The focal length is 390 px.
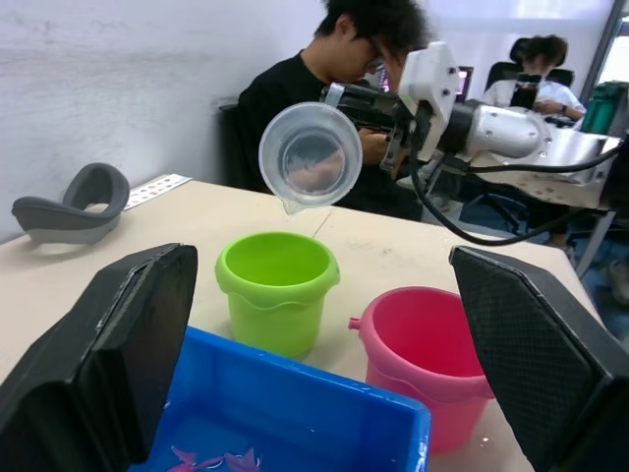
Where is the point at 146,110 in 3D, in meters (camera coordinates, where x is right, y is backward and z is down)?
(-0.317, -0.727, -0.235)

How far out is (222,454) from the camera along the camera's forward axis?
258 millimetres

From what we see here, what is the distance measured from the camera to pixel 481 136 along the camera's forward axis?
0.311 meters

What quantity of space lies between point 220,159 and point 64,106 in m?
0.413

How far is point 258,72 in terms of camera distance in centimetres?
104.5

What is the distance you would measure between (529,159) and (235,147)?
814 millimetres

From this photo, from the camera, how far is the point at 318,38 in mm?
952

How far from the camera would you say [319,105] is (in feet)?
1.056

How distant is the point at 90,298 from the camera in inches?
2.57

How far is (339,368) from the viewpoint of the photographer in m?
0.346

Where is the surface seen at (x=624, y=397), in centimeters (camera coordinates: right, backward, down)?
(4.5, -5.5, 2.4)

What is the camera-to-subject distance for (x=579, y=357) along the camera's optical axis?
0.059 metres

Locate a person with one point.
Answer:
(285, 98)

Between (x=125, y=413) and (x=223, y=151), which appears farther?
(x=223, y=151)

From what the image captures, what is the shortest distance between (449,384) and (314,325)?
146 mm

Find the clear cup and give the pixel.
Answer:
(310,157)

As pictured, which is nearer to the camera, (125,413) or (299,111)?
(125,413)

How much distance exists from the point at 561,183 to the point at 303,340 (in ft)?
0.837

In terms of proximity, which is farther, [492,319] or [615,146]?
[615,146]
